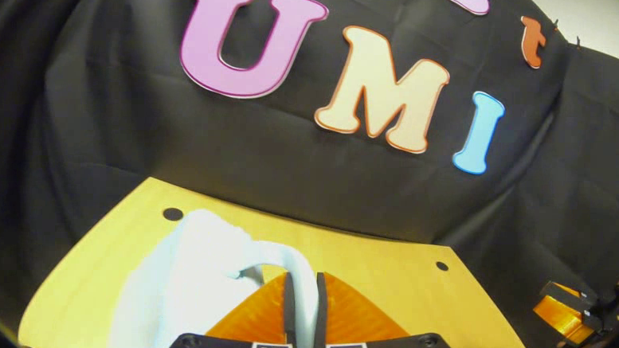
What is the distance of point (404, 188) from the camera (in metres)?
0.709

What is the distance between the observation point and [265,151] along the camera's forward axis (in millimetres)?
624

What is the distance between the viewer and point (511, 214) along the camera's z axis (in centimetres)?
76.9

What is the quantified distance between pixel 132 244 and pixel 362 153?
0.600 meters

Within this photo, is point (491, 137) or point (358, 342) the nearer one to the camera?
point (358, 342)

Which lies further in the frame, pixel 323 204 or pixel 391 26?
pixel 323 204

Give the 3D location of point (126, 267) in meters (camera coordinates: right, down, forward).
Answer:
(-0.350, 0.208, 0.364)

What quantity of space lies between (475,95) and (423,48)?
0.232 meters

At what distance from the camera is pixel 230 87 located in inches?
20.81

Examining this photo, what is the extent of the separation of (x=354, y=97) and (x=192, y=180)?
1.625ft

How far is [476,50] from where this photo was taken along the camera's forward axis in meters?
0.553

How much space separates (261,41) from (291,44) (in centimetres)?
6.9

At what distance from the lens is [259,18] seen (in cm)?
45.7

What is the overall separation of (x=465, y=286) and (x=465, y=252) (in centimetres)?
30.4

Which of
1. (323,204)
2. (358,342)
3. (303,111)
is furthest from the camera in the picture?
(323,204)

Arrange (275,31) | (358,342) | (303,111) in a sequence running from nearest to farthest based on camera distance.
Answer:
1. (358,342)
2. (275,31)
3. (303,111)

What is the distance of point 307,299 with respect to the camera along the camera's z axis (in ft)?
0.338

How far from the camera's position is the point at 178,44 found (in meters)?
0.466

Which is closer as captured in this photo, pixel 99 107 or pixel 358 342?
pixel 358 342

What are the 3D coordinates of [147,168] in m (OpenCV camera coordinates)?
(-0.465, -0.015, 0.628)

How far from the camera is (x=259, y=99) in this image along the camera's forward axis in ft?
1.815

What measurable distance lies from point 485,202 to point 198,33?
1.070 meters

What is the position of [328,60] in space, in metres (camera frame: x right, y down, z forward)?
(0.044, -0.293, 0.525)
